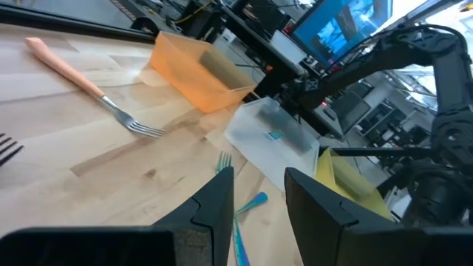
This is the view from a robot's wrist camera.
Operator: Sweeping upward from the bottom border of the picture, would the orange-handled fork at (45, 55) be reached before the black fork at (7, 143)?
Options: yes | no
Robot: no
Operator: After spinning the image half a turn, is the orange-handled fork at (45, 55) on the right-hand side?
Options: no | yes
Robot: yes
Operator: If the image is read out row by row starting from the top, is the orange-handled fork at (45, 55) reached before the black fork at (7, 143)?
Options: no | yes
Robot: yes
